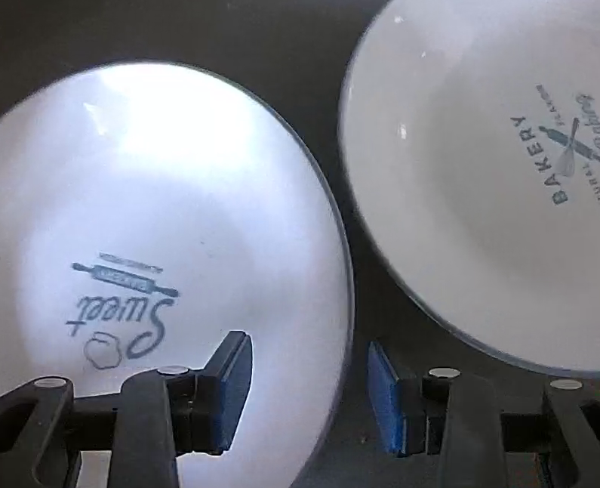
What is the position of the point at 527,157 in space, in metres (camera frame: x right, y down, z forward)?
(0.088, -0.033, 0.203)

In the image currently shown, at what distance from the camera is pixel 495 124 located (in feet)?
0.686

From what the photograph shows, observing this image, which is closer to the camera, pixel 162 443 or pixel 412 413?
pixel 162 443

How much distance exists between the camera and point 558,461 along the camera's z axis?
0.232 ft

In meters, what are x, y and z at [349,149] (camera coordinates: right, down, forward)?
(0.017, -0.032, 0.191)

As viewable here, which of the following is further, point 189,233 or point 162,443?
point 189,233

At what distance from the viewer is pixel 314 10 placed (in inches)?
9.81

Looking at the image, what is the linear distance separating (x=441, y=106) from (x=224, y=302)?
0.114 metres

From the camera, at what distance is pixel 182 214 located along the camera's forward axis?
0.226 m

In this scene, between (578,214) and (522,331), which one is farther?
(578,214)

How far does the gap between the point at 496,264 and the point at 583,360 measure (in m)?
0.050

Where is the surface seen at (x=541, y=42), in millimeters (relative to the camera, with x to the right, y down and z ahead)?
(102, -84, 210)

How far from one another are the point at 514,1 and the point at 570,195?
85mm

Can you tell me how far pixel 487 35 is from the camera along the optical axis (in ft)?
0.697

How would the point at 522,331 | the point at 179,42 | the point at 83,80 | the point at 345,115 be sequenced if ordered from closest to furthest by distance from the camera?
the point at 522,331, the point at 345,115, the point at 83,80, the point at 179,42

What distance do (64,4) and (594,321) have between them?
0.315 meters

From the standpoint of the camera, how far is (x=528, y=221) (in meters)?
0.197

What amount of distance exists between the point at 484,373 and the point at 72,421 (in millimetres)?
153

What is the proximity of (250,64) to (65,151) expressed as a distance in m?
0.094

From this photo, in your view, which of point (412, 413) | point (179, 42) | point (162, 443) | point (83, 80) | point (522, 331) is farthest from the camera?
point (179, 42)

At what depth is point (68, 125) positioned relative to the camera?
22.8 cm

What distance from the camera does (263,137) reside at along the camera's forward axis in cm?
19.7

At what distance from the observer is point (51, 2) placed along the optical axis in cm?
29.2
